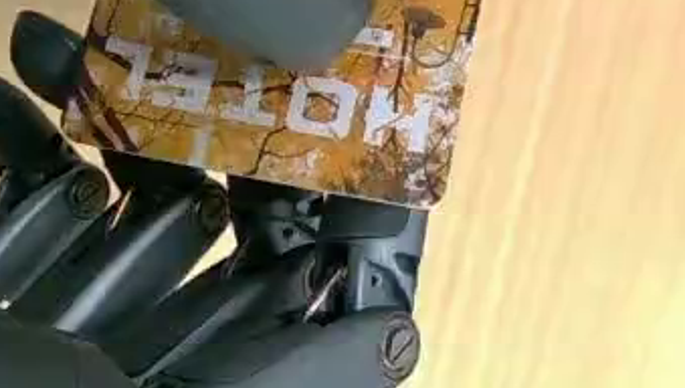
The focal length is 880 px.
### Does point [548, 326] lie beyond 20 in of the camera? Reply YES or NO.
NO

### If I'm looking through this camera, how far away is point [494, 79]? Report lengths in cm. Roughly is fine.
about 27 cm

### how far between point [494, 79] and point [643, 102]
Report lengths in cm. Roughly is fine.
about 7 cm

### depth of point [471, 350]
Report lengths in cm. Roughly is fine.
about 30 cm

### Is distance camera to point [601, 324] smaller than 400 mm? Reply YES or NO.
YES

